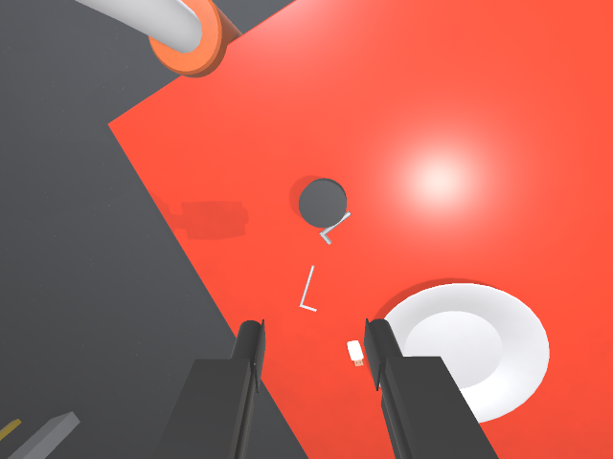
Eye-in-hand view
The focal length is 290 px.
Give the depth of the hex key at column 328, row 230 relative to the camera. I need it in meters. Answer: 0.383 metres.
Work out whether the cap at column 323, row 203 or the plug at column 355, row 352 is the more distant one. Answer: The plug.
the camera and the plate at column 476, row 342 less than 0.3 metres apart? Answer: No.
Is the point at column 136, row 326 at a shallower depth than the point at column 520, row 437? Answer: No.
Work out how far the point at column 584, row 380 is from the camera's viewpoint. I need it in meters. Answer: 0.398 metres.
